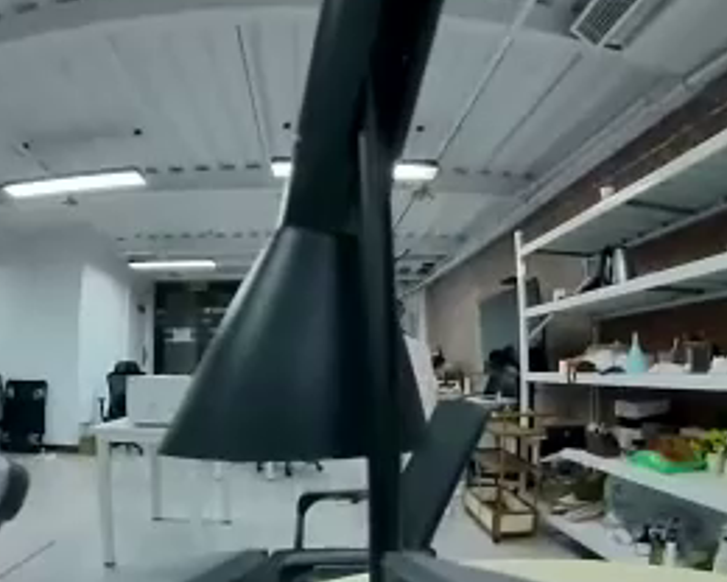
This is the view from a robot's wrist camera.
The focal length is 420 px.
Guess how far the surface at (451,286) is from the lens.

Around 561.9 centimeters

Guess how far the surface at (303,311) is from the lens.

Around 16.0 centimeters

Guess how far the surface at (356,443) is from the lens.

Around 14.2 centimeters

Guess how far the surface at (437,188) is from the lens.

Around 393.8 centimeters

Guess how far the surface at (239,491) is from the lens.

Around 321.3 centimeters

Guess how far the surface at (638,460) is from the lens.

Around 167.2 centimeters

